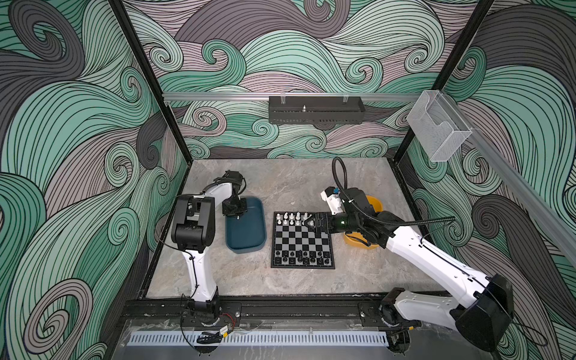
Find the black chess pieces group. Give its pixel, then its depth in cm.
(302, 256), 86.1 cm
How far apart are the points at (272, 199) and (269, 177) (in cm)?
15.1
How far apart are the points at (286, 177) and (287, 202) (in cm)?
16.5
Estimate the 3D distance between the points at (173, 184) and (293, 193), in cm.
61.9
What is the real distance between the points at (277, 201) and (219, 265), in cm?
38.1
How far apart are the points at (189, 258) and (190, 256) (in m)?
0.008
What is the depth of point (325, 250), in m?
0.884
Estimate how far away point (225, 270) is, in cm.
85.0
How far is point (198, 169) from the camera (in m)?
1.201
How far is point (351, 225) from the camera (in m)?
0.626
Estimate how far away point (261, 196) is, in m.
1.089
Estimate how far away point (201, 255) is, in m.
0.566
